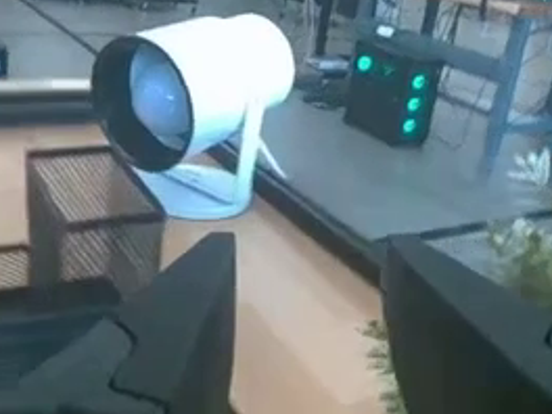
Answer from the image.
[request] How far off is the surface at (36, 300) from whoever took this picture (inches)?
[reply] 15.0 in
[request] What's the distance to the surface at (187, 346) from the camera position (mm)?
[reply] 68 mm
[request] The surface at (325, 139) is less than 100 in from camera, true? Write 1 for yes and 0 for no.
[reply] 0
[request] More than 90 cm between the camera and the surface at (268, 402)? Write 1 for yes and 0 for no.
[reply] 0
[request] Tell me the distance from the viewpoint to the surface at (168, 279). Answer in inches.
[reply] 3.4 in
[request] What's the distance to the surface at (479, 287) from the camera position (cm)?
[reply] 8.5 cm
